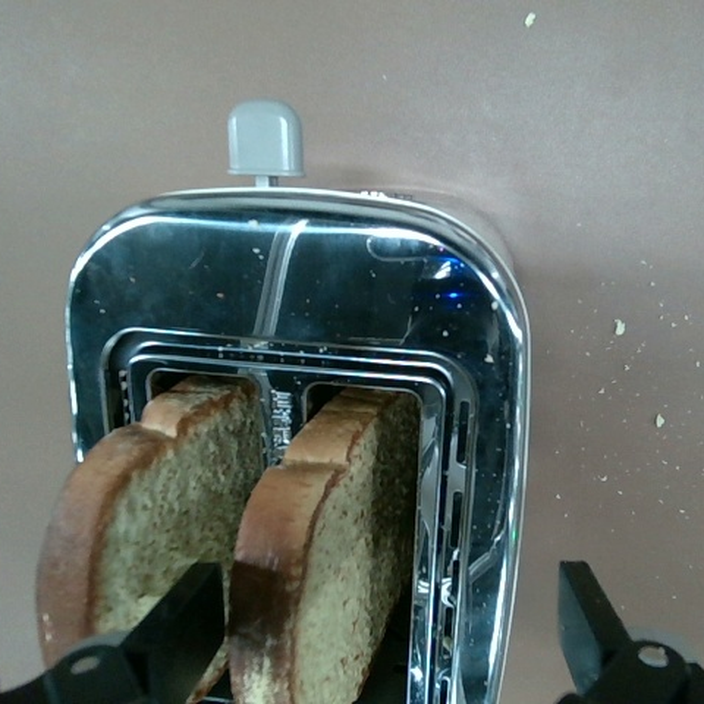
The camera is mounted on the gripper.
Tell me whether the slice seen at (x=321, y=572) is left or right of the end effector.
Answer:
left
